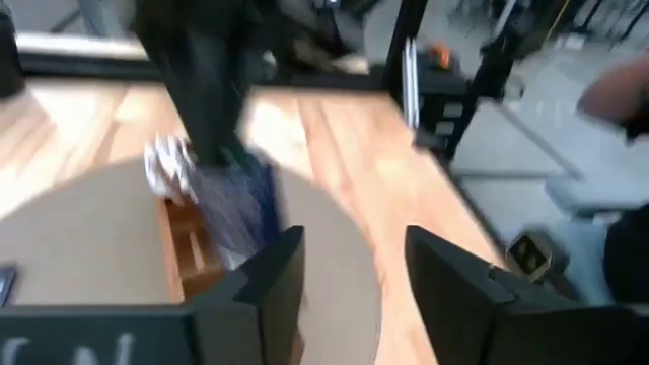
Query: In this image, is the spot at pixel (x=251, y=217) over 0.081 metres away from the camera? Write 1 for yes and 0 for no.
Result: 1
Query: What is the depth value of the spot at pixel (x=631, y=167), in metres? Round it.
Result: 2.39 metres.
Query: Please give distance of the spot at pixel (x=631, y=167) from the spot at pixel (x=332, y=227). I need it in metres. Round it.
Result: 3.00 metres.
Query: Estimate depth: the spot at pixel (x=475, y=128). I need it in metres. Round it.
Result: 2.47 metres.
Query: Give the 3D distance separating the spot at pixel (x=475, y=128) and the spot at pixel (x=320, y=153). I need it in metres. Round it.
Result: 2.31 metres.
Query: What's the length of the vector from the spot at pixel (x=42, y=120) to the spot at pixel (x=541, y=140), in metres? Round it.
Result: 2.88 metres.
